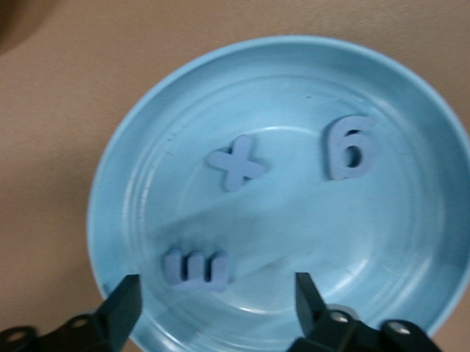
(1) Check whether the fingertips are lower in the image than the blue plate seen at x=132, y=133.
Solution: yes
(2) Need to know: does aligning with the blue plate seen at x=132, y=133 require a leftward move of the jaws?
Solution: yes
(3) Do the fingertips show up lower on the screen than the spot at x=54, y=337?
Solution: no
